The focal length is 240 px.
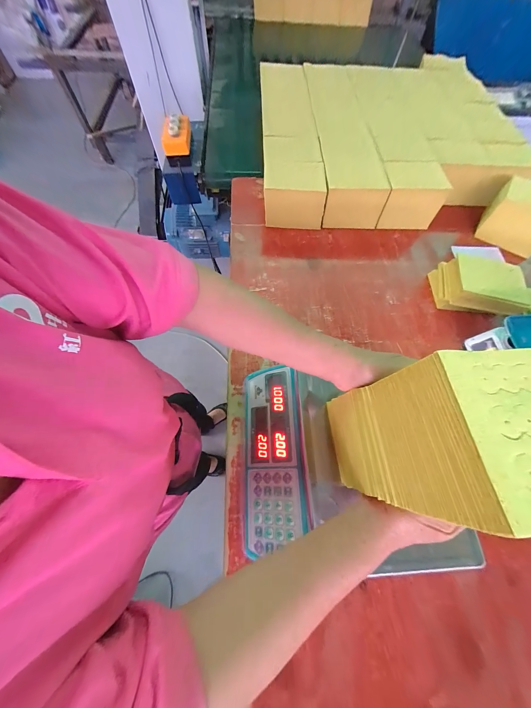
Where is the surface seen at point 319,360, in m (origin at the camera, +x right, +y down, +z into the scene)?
(0.065, 0.007, 0.286)

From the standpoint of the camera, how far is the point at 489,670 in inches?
13.31

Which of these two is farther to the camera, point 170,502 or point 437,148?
point 437,148

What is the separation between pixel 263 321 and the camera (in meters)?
0.291

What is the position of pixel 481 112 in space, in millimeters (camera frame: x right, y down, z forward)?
(794, -886, 876)

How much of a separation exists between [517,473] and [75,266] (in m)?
0.346

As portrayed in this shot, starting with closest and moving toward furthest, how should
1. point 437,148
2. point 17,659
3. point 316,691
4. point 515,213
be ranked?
point 17,659 → point 316,691 → point 515,213 → point 437,148

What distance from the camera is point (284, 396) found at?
0.418 m

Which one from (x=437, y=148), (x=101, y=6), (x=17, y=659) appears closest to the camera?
(x=17, y=659)

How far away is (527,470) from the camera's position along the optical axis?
15.0 centimetres

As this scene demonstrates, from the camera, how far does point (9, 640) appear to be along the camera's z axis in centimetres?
13.4

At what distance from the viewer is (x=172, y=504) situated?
409 millimetres

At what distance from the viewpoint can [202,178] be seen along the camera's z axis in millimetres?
773

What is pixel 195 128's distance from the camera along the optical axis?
2.721ft

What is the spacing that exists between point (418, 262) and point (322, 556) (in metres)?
0.730

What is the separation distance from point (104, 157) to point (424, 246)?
246.0 centimetres

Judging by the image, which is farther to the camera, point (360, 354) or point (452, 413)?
point (360, 354)

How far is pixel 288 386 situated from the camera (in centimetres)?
41.9

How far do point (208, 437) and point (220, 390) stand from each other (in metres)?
0.270

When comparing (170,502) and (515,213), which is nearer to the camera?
(170,502)

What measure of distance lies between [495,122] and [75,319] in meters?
1.465

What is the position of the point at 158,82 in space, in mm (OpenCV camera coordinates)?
(-403, -1024, 898)

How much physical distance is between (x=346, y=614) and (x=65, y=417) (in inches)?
18.63
